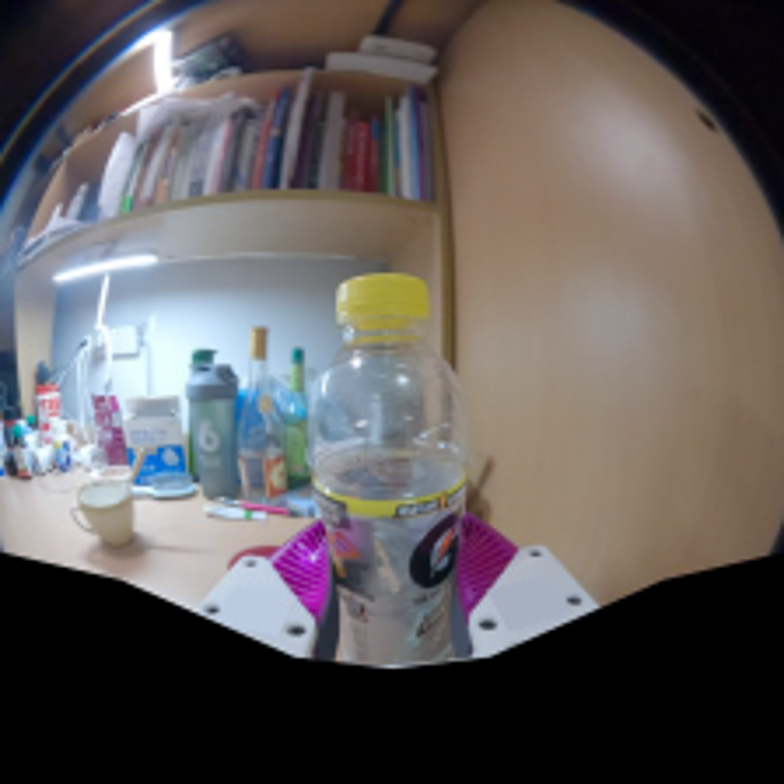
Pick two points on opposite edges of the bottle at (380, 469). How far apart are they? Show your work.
Physical size ≈ 5.0 cm
Edge pixels: (313, 469), (463, 469)
Apparent size = 463 - 313 = 150 px
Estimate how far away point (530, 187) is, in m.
0.25
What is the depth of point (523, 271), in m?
0.29
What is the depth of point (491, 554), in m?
0.09
